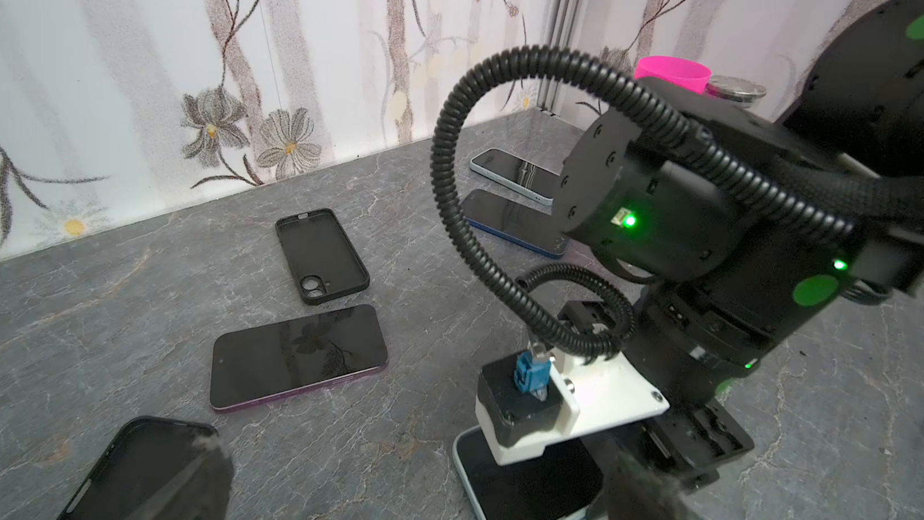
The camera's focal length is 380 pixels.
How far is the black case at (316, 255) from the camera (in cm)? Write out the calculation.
True size ≈ 7.6 cm
Edge pixels: (288, 266), (351, 243)
Apparent size = √((351 − 288)² + (266 − 243)²) = 67 px
Distance from the camera = focal length × true size ÷ apparent size = 380 × 7.6 ÷ 67 = 43.1 cm
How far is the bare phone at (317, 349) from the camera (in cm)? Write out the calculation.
True size ≈ 14.7 cm
Edge pixels: (211, 376), (382, 334)
Apparent size = √((382 − 211)² + (376 − 334)²) = 176 px
Distance from the camera = focal length × true size ÷ apparent size = 380 × 14.7 ÷ 176 = 31.7 cm
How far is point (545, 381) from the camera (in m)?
0.183
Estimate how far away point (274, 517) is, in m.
0.248
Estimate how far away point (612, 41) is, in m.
0.729
